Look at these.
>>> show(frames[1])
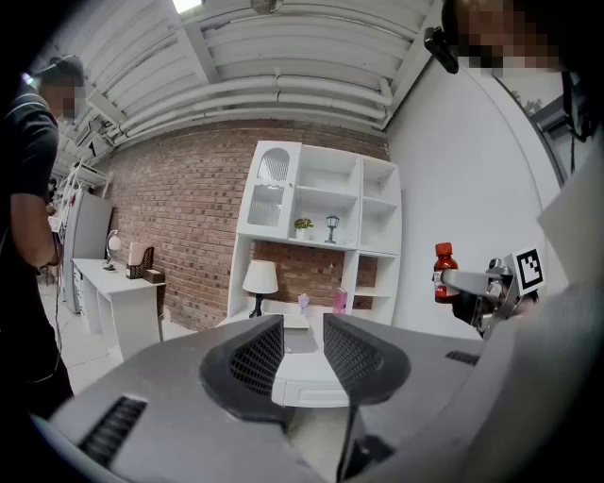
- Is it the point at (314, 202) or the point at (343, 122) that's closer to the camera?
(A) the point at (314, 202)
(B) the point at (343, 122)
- (A)
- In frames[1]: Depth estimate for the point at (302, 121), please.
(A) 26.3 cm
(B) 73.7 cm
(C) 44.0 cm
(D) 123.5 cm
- (D)
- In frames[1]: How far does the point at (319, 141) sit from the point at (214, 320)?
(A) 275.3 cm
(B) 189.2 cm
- (B)
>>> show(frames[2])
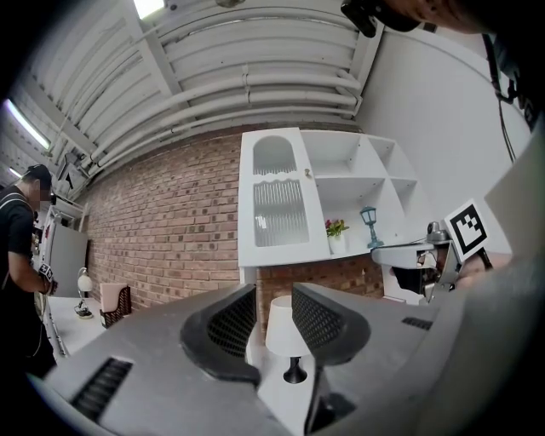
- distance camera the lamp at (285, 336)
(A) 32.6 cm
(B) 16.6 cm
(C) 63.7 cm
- (A)
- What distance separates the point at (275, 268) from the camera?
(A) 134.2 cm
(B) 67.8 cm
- (B)
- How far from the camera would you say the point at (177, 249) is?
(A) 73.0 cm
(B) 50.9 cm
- (A)
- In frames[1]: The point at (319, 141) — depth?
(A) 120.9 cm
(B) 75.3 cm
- (A)
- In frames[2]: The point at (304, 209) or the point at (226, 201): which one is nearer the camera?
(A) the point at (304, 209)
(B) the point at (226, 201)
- (A)
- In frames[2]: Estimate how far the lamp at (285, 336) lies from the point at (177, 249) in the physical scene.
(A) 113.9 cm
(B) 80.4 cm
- (B)
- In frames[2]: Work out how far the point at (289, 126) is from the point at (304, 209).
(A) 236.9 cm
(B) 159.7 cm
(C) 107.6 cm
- (C)
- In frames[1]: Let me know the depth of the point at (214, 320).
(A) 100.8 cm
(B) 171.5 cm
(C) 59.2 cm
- (A)
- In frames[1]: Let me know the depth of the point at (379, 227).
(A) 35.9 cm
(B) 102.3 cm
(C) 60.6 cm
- (B)
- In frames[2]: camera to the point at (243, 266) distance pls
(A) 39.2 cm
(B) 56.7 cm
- (A)
